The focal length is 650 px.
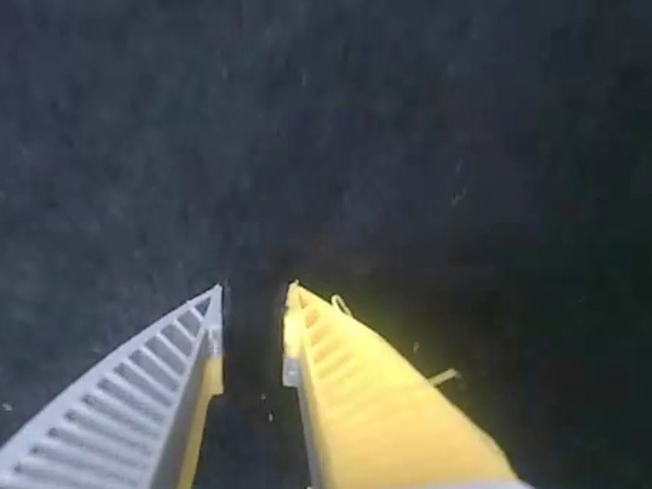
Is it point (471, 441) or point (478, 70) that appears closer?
point (471, 441)

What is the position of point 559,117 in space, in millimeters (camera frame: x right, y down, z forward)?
(51, -28, 144)

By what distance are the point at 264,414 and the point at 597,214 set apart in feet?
0.280

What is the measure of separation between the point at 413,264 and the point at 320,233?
0.071 ft

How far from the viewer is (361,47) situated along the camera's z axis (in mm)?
141

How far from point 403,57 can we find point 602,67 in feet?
0.143

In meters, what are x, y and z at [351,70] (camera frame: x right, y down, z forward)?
(0.006, -0.038, 0.141)

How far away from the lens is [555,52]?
143mm

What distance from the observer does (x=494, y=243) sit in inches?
5.72

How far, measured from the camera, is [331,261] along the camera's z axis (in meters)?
0.144

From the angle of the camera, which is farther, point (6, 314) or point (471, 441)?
point (6, 314)

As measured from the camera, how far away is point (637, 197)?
0.146 m

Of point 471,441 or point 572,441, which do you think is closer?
point 471,441

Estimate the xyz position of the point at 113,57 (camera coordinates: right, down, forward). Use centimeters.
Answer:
(-4.6, -4.1, 13.8)

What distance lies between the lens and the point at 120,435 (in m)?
0.090

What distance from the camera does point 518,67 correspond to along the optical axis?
0.469ft

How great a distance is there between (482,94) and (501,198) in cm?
2.3

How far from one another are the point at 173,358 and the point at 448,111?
0.079 metres

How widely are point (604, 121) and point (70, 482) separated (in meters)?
0.126

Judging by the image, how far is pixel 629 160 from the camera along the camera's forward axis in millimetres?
145

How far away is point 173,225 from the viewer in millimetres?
141
